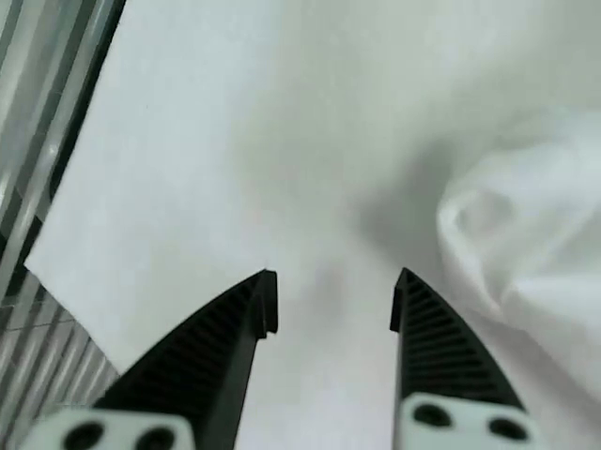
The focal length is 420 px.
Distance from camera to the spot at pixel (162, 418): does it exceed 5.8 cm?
Yep
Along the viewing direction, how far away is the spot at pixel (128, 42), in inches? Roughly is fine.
10 in
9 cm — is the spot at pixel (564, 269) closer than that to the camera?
Nope
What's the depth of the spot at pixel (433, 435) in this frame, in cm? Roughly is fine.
7 cm
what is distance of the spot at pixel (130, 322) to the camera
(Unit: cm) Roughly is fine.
26 cm
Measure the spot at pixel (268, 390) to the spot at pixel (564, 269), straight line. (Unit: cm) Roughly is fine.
15 cm
